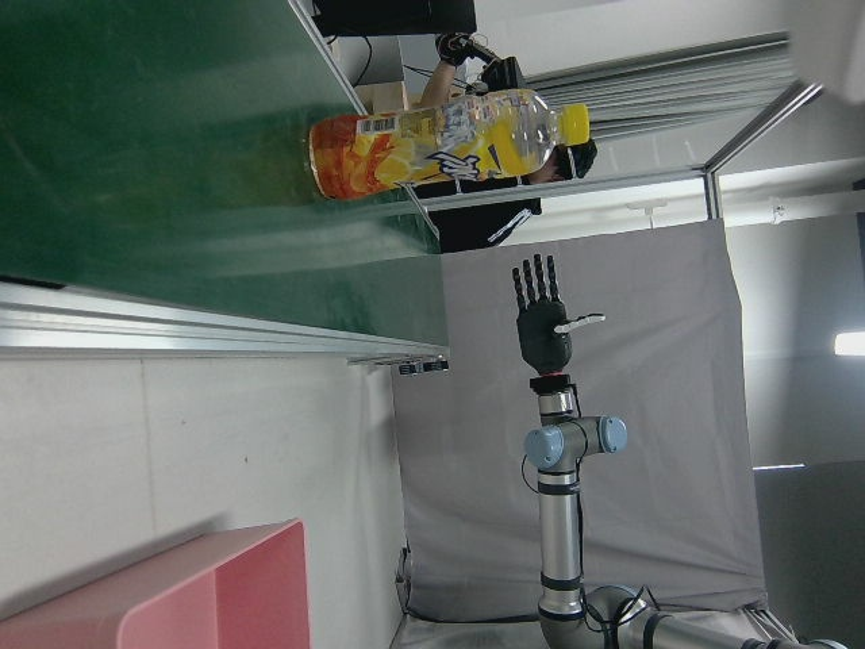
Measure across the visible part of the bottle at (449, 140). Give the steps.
Physical size: about 5.7 cm
Opposite edges: (445, 105), (454, 177)
Apparent size = sqrt((454 - 445)^2 + (177 - 105)^2) = 73 px
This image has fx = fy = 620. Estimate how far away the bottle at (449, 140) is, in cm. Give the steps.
Depth = focal length * physical size / apparent size = 620 * 5.7 / 73 = 48.4 cm
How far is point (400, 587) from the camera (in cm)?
156.4
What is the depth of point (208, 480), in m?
0.685
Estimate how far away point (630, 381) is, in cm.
165.7
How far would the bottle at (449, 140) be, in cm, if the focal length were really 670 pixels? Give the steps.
Depth = focal length * physical size / apparent size = 670 * 5.7 / 73 = 52.3 cm
